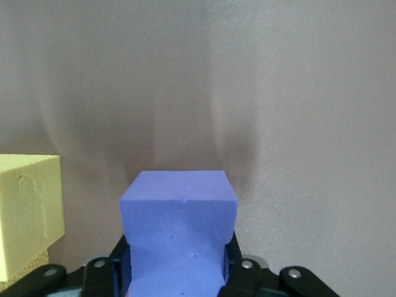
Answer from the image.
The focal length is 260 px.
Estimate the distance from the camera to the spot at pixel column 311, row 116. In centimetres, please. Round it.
18 cm

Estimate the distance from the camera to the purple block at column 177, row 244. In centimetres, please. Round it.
13 cm

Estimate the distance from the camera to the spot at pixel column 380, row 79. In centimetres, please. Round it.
17 cm

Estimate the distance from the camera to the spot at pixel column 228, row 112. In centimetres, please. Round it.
18 cm

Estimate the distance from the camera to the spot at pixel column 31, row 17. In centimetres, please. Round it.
18 cm

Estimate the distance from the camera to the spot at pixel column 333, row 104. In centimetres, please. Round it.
18 cm

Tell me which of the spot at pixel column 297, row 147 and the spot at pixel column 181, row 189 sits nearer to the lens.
the spot at pixel column 181, row 189

